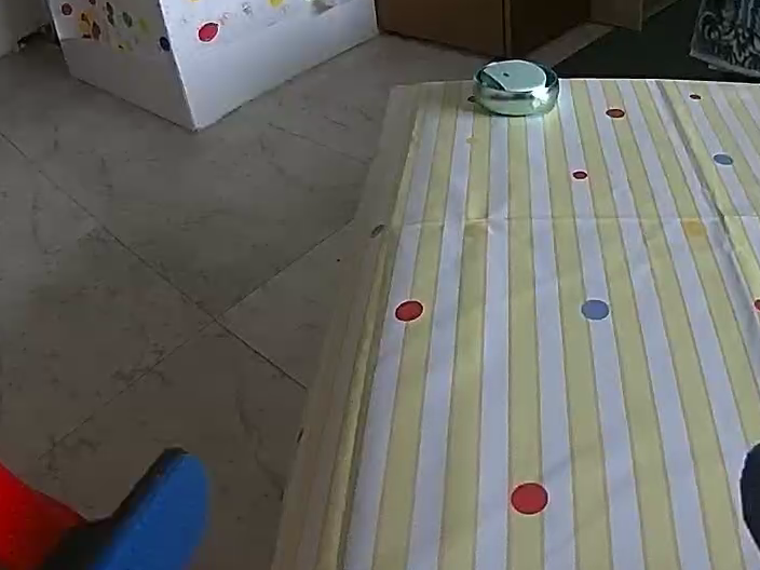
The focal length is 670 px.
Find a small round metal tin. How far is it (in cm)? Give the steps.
Pixel: (516, 85)
Endpoints: (473, 88), (558, 88)
Apparent span = 558 - 473 = 85 px
Actual span: about 6.6 cm
Depth = focal length * actual span / apparent span = 670 * 6.6 / 85 = 52.0 cm
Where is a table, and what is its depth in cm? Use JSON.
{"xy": [692, 301], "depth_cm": 33.9}
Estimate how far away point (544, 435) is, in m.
0.28
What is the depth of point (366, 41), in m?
1.69
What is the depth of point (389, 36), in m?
1.72
